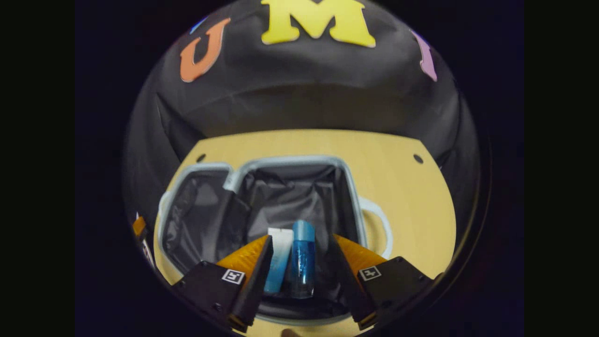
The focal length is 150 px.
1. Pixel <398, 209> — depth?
Around 29.6 centimetres.
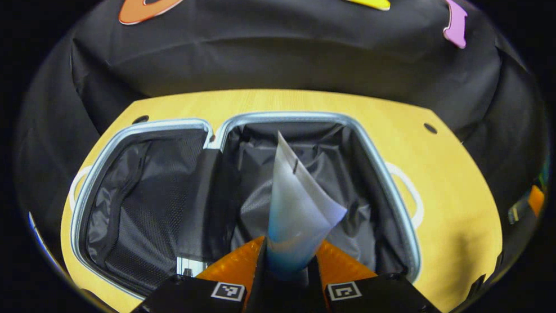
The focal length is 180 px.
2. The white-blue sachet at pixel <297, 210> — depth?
Around 7.8 centimetres.
